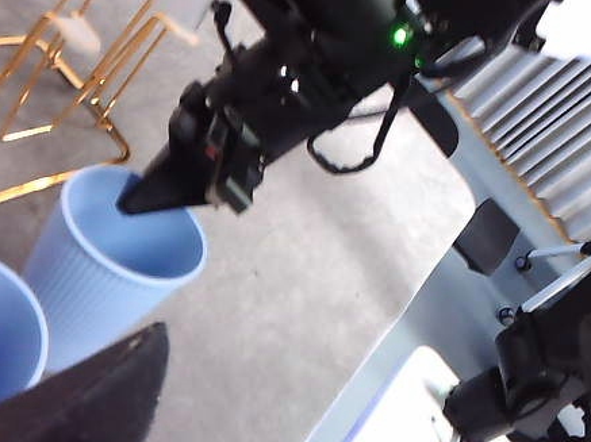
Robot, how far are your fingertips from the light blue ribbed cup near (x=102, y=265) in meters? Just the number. 0.218
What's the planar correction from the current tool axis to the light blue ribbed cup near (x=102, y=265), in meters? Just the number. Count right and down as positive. (-0.135, 0.058)
